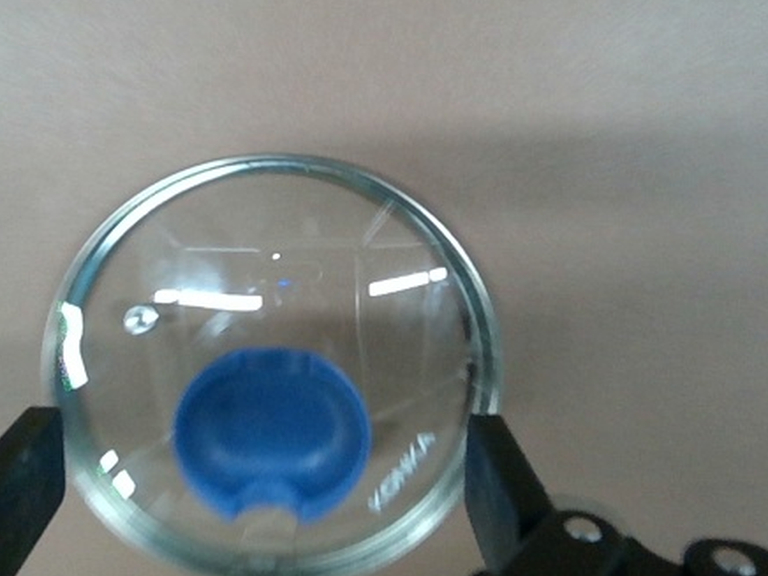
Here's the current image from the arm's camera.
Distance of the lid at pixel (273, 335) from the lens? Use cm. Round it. 26
